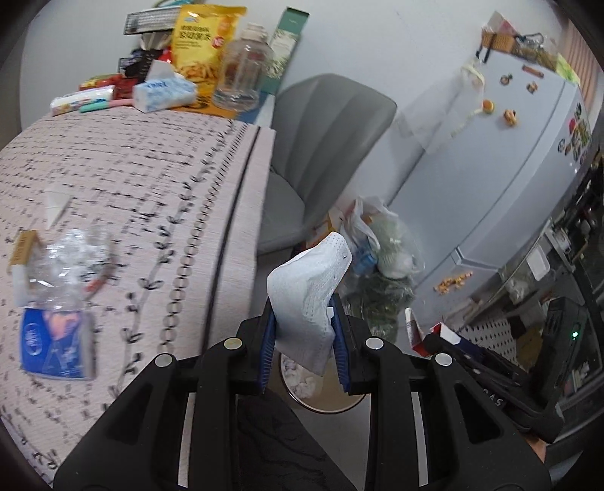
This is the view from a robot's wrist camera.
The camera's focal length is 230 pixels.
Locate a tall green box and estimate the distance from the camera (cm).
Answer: (x=286, y=45), 58 centimetres
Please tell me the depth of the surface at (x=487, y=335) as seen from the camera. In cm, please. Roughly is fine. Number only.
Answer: 130
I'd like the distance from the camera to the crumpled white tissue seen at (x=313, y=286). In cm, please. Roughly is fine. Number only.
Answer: 10
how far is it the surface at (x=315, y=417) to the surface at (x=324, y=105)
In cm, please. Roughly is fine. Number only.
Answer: 116
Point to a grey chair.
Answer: (x=321, y=143)
